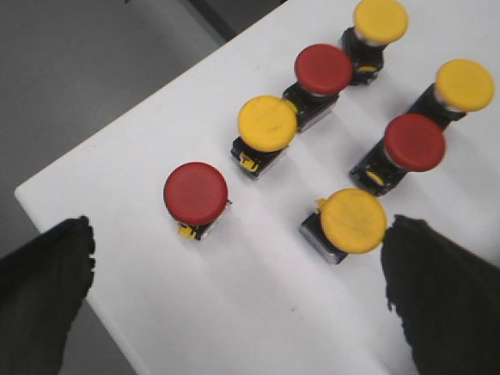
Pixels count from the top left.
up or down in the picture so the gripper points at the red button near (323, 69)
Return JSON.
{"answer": "up"}
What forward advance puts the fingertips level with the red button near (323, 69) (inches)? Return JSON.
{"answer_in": 7.2}
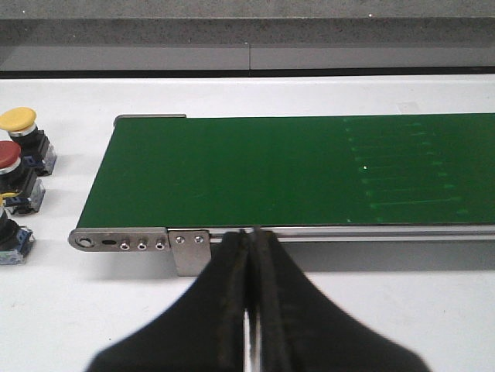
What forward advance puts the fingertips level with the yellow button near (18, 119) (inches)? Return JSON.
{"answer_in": 12.1}
